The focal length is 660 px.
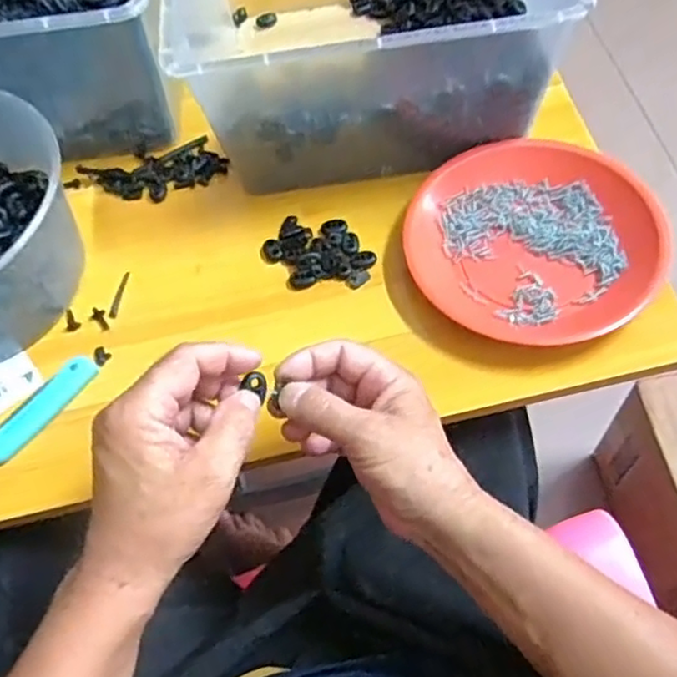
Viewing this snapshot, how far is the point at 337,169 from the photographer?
596mm

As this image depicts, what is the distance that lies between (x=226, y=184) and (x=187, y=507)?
37.3cm

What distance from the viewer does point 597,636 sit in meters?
0.33

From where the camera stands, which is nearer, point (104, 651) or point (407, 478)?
point (104, 651)

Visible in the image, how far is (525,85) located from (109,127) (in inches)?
14.31

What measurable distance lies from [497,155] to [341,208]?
0.454ft

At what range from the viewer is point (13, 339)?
21.07 inches

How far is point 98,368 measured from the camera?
518 mm

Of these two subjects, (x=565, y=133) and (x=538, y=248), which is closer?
(x=538, y=248)

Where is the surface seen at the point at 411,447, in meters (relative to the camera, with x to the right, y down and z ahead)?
(0.040, 0.059, 0.353)

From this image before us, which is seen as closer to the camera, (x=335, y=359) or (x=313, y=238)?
(x=335, y=359)

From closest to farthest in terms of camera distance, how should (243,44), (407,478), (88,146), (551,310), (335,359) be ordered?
(407,478)
(335,359)
(551,310)
(88,146)
(243,44)

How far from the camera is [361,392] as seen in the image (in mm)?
396

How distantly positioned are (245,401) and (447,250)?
0.24 m

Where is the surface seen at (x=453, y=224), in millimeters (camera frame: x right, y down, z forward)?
(94, -91, 543)

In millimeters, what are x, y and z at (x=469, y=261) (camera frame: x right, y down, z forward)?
(105, -60, 529)

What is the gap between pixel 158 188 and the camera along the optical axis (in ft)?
2.01

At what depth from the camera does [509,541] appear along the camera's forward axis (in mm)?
345

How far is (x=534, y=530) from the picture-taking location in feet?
1.16

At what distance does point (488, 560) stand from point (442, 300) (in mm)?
211

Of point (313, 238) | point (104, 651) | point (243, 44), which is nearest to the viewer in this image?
point (104, 651)

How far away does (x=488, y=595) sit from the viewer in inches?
13.97

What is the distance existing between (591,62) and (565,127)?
995 millimetres
